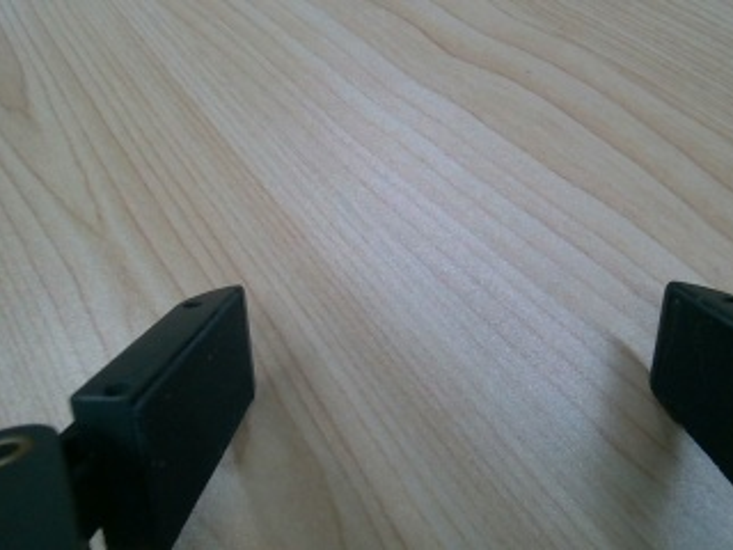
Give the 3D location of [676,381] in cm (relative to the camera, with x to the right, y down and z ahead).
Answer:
(5.2, 1.8, 7.9)

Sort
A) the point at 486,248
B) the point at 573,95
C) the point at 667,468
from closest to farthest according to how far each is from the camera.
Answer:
the point at 667,468 < the point at 486,248 < the point at 573,95

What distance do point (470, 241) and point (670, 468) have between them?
62mm

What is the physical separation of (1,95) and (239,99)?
0.067 meters

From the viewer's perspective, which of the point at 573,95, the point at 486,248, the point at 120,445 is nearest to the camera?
the point at 120,445

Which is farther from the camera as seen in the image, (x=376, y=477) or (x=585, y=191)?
(x=585, y=191)

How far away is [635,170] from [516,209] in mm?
34

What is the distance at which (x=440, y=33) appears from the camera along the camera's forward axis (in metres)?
0.152

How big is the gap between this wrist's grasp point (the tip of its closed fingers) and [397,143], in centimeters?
4.8

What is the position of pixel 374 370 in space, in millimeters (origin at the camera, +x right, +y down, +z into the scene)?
(2, 20, 103)

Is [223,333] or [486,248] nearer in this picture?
[223,333]

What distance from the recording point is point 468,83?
14.1 centimetres

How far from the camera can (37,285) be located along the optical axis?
4.64 inches

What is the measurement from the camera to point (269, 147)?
0.134 metres

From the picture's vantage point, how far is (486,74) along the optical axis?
142 millimetres

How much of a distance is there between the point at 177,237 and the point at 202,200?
1.1cm

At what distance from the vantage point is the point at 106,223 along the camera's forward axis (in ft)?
0.411

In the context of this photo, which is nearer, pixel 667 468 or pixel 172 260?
pixel 667 468

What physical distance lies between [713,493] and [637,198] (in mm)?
68

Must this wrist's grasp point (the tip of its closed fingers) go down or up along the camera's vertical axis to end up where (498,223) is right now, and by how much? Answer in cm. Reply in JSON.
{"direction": "up", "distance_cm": 1.9}

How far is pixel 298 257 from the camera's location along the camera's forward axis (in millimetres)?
117

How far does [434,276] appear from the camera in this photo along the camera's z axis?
0.113m

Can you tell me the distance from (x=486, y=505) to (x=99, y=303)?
0.302 feet

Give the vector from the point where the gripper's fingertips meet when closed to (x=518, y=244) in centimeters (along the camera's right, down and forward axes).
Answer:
(1.7, -1.4, 0.4)

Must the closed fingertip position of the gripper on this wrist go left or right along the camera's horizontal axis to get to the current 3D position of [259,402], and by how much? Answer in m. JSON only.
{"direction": "left", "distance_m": 0.040}

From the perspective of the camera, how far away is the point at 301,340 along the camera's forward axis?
10.8cm

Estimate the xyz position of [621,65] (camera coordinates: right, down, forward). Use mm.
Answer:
(76, -62, 141)
